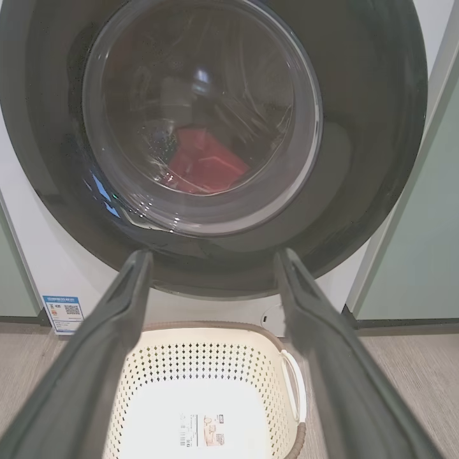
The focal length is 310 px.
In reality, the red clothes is 3.9 inches wide.
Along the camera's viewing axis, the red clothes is 18.8 inches out.
